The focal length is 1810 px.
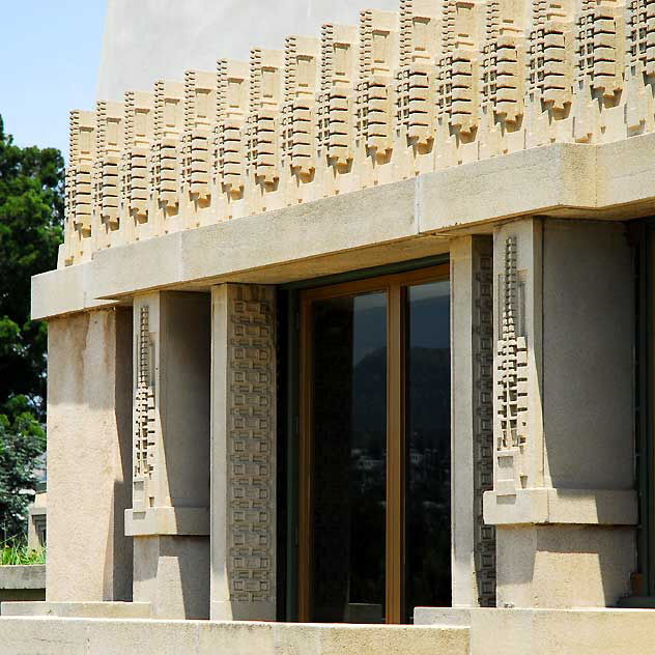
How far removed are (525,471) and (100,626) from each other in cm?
395

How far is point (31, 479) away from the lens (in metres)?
36.0

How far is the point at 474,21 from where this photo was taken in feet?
47.9

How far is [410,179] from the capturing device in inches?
567

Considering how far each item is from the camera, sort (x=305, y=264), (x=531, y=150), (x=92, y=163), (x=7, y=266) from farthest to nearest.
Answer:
1. (x=7, y=266)
2. (x=92, y=163)
3. (x=305, y=264)
4. (x=531, y=150)

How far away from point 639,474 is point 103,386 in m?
7.42

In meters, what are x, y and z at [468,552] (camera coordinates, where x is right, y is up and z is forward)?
(1.11, -1.76, 14.16)

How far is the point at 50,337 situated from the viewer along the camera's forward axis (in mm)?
20203

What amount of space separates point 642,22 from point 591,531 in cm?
373

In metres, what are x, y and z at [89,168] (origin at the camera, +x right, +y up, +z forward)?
(-2.56, 1.71, 19.44)

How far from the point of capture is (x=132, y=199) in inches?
722

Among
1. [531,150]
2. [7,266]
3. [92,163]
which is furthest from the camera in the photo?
[7,266]

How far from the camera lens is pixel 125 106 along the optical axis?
61.6 feet

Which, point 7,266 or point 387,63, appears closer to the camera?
point 387,63

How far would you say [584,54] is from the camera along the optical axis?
13312 millimetres

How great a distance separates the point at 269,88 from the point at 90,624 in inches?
205

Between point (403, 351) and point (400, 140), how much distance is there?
206cm

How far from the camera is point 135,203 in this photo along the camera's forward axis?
720 inches

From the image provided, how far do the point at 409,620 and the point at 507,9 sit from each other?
5372 mm

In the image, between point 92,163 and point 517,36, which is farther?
point 92,163

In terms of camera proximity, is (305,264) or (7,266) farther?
(7,266)

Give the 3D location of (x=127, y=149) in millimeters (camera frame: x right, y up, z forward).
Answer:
(-2043, 1820, 18516)

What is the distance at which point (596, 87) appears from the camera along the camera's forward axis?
13.2m
